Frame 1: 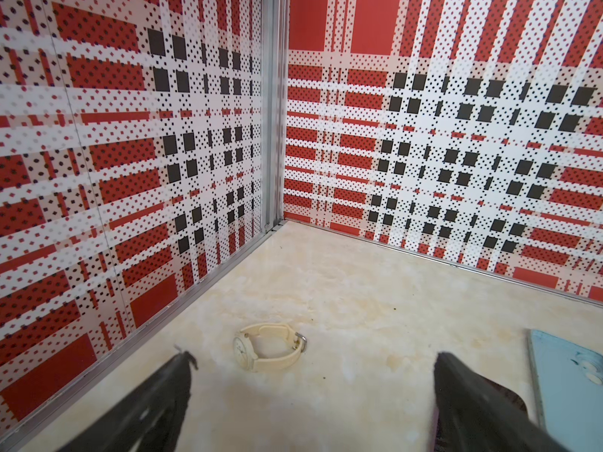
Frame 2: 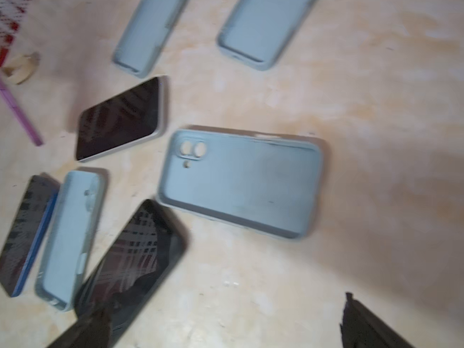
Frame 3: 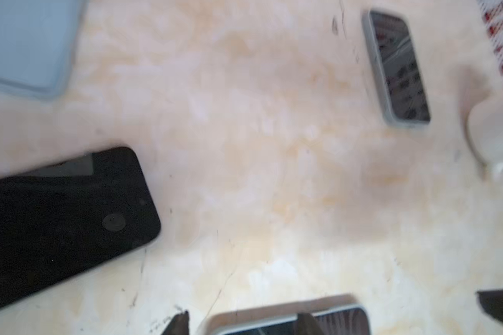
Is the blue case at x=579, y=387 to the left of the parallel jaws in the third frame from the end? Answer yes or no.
No.
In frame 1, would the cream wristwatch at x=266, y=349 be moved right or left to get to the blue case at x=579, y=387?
Right.
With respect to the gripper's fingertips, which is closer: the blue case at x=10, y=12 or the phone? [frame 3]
The blue case.
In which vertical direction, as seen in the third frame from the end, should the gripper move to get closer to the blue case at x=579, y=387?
Down.
